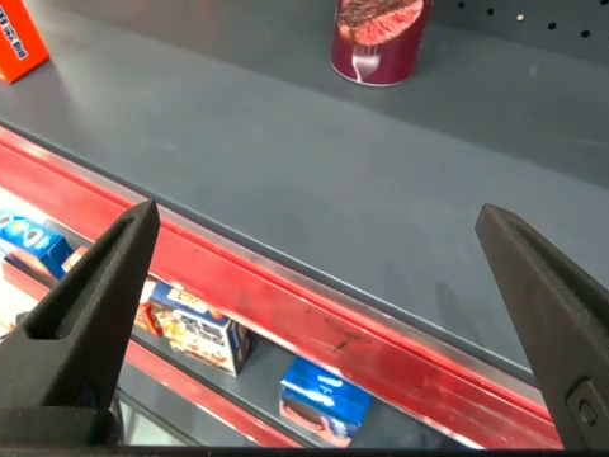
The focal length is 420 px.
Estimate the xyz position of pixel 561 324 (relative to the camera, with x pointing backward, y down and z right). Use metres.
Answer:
(-0.087, 0.020, 0.053)

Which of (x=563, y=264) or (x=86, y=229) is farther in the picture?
(x=86, y=229)

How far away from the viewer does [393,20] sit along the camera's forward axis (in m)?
0.29

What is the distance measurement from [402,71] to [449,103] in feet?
0.14

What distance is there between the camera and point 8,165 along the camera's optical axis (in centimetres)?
27.8

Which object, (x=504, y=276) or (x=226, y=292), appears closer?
(x=504, y=276)

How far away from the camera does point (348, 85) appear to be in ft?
1.07

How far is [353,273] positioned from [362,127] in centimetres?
12.2

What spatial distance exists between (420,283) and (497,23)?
276 mm

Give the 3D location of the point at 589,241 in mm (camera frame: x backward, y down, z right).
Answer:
(-259, 8, 175)

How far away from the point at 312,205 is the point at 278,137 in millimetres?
62

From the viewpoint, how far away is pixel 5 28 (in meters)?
0.29

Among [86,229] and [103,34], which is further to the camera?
[103,34]

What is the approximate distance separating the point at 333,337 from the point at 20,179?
232mm

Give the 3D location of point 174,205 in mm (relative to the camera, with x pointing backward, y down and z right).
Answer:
(-245, -14, -77)

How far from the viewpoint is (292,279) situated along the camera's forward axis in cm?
23.1

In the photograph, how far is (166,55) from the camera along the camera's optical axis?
0.33 m

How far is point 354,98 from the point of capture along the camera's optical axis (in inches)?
12.57

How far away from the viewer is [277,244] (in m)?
0.23

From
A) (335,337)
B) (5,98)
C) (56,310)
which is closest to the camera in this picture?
(56,310)

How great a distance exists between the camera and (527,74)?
35.7 cm

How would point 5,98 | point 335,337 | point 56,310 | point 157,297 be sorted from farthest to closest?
point 157,297 → point 5,98 → point 335,337 → point 56,310

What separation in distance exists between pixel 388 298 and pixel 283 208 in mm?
81
